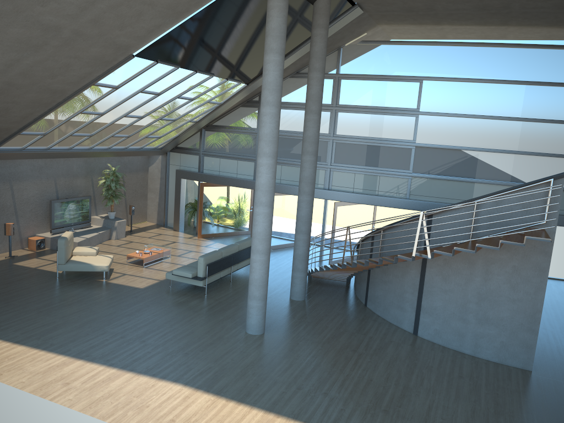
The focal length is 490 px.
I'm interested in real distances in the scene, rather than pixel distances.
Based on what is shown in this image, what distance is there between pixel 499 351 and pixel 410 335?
174cm

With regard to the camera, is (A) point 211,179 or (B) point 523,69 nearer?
(B) point 523,69

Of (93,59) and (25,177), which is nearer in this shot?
(93,59)

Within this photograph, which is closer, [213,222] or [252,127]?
[252,127]

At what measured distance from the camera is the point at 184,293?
11.5m

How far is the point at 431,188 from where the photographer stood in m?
14.2

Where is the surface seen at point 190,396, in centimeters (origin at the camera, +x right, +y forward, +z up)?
(-135, 723, -274)

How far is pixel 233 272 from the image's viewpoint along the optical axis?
13541 mm

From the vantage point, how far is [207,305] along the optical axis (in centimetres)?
1092

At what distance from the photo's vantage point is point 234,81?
44.7ft

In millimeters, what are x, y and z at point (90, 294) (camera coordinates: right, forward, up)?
(-4315, 11013, -1881)

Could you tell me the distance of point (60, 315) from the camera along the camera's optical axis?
9783 millimetres

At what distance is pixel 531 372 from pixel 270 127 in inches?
256

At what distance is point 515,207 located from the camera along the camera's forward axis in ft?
28.5

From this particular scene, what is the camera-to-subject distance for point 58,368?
7.73 meters

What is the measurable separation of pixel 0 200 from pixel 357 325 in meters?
10.2

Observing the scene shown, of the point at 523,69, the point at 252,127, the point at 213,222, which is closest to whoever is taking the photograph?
the point at 523,69

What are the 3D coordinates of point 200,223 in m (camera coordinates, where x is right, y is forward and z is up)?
(-2.86, 17.17, -0.42)

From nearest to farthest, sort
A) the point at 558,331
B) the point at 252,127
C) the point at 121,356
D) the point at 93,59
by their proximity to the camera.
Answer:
1. the point at 121,356
2. the point at 93,59
3. the point at 558,331
4. the point at 252,127

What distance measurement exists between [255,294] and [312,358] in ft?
5.37

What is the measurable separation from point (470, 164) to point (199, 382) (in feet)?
32.4

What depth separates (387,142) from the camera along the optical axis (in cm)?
1433

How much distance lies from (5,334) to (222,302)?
434 centimetres
